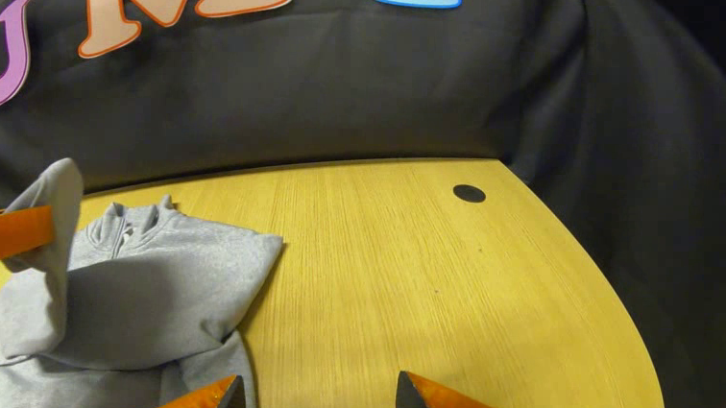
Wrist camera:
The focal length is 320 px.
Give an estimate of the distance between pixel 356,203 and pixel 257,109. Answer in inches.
9.5in

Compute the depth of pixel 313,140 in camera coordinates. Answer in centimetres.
51.4cm

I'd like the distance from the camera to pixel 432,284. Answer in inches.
12.1in

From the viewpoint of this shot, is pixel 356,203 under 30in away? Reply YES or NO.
YES

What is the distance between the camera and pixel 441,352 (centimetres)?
23.7cm

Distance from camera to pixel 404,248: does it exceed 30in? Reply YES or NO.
NO

